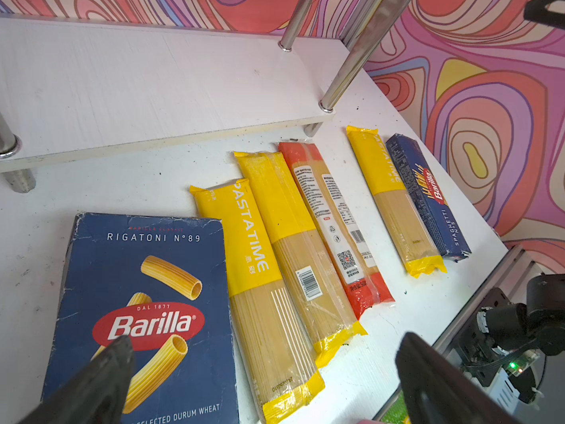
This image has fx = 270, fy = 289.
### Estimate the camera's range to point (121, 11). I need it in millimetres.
480 mm or so.

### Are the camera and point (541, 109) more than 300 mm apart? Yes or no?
Yes.

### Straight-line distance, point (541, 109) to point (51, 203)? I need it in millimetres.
It's about 892 mm.

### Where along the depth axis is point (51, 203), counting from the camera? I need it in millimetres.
I'd say 291 mm.

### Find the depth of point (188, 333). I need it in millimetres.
Point (188, 333) sits about 237 mm away.

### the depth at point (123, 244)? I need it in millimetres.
Its depth is about 245 mm.

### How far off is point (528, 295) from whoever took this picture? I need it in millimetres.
Close to 425 mm.

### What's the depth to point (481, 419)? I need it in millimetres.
I'd say 66 mm.

